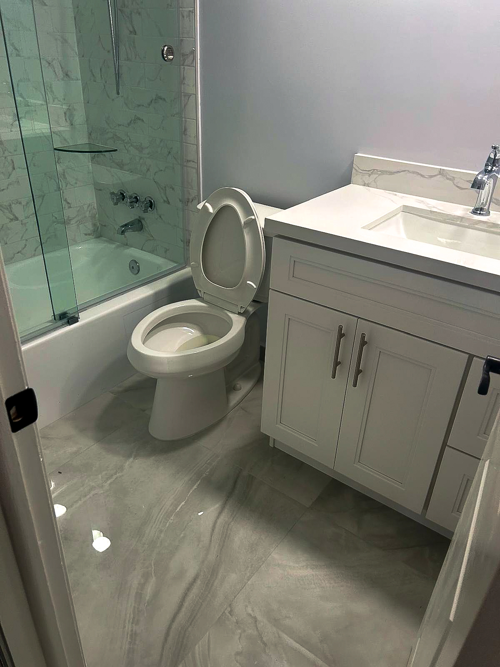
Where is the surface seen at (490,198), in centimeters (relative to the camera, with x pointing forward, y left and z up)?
(156, -72, 41)

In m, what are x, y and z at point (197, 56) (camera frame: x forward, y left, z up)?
(2.09, 0.21, 1.12)

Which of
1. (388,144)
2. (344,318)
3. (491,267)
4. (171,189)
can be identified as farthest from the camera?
(171,189)

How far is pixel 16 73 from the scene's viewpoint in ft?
6.05

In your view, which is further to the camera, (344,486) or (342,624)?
(344,486)

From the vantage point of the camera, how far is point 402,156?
1.75 meters

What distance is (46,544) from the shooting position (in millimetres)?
766

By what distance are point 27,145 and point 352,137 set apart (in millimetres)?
1158

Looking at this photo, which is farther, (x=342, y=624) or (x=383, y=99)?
(x=383, y=99)

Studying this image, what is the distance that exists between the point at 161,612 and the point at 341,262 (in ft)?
3.44

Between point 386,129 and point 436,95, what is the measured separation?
0.62 feet

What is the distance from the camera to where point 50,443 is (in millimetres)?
1900

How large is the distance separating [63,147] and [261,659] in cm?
227

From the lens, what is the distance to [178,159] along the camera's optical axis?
91.9 inches

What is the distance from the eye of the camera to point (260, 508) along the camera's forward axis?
1682 mm

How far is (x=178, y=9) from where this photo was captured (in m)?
2.05

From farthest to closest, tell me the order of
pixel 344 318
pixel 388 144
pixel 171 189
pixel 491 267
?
pixel 171 189, pixel 388 144, pixel 344 318, pixel 491 267

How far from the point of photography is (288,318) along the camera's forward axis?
1.60 meters

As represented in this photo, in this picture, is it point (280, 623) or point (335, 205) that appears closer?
point (280, 623)

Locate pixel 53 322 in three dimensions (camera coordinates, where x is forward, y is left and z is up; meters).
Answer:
(1.95, 0.74, 0.04)

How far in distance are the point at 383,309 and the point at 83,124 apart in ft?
6.11

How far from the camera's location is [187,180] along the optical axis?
2.36 metres

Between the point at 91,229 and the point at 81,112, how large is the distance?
55 cm
